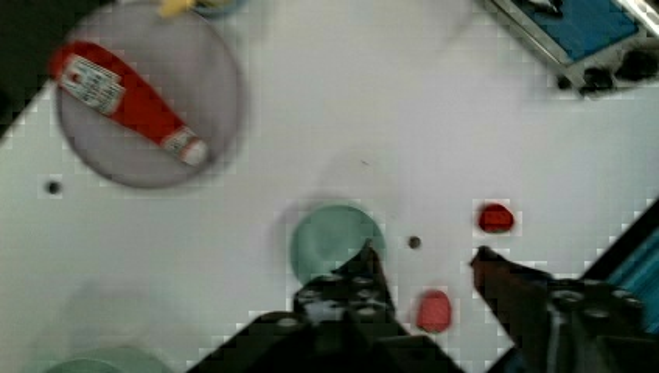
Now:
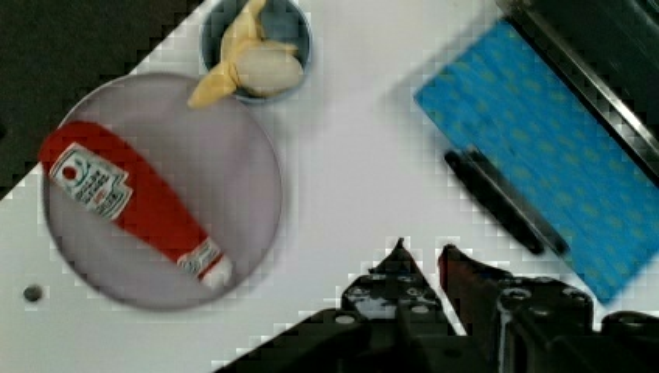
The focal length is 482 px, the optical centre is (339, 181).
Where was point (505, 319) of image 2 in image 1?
on the gripper
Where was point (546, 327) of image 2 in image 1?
on the gripper
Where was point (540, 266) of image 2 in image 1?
hidden
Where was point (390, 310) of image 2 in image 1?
on the gripper
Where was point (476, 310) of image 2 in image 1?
on the gripper
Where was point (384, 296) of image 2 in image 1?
on the gripper
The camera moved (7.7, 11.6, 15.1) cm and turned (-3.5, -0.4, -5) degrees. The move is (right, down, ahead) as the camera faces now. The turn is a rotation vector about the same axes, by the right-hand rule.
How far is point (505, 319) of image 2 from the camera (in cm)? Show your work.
Match in image 1: it moves with the camera, so can't triangulate
Depth ≈ 11.3 cm
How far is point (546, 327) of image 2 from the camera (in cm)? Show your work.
Match in image 1: it moves with the camera, so can't triangulate
Depth ≈ 10.2 cm
